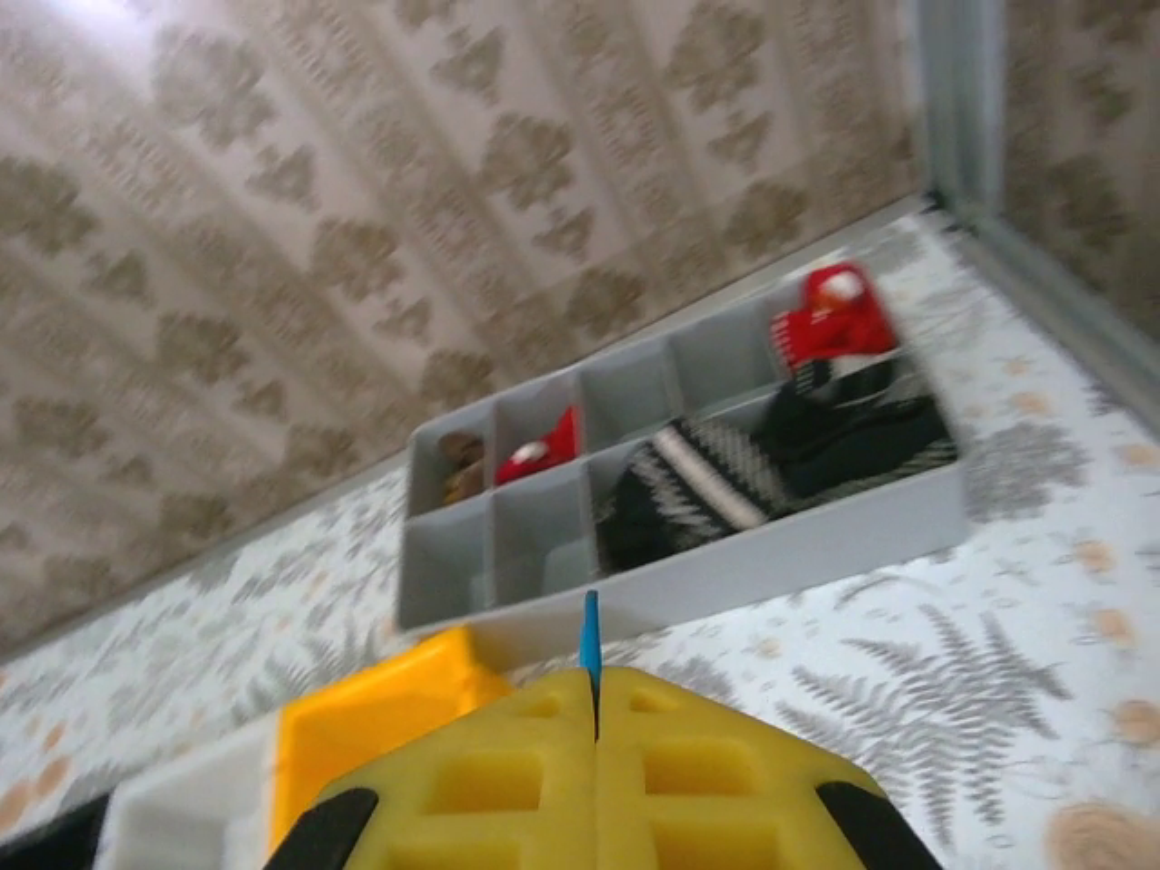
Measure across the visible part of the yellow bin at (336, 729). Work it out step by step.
Actual span: about 12.4 cm
Opposite edges: (276, 780), (472, 649)
Apparent span = sqrt((472 - 276)^2 + (780 - 649)^2) = 236 px
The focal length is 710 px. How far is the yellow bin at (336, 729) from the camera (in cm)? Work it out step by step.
Distance = focal length * actual span / apparent span = 710 * 12.4 / 236 = 37.3 cm
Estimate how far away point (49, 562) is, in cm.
65.3
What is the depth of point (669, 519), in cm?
36.3
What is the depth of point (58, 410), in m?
0.54
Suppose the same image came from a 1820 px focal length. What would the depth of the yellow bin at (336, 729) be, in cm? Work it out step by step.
Distance = focal length * actual span / apparent span = 1820 * 12.4 / 236 = 95.6 cm
